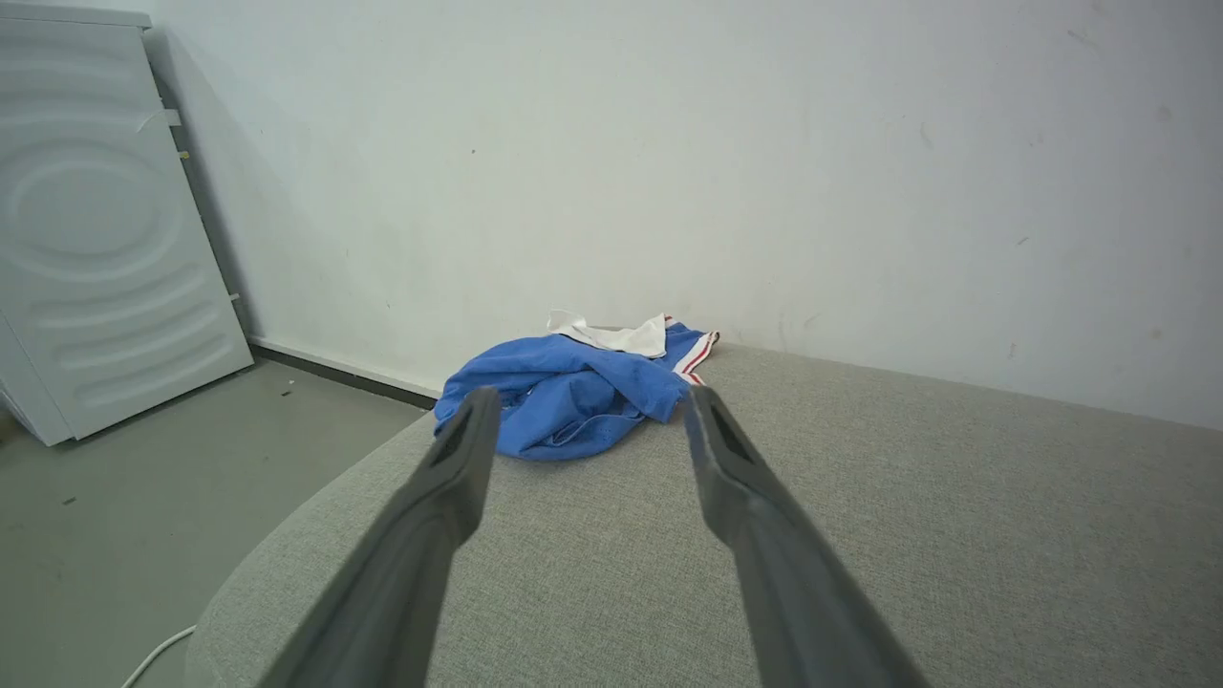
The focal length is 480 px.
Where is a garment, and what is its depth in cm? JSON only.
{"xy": [643, 340], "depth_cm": 52.0}
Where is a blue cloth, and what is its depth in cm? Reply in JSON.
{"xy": [579, 390], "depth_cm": 38.1}
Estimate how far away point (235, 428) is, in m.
1.105
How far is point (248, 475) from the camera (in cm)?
94.3
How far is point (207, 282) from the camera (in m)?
1.228
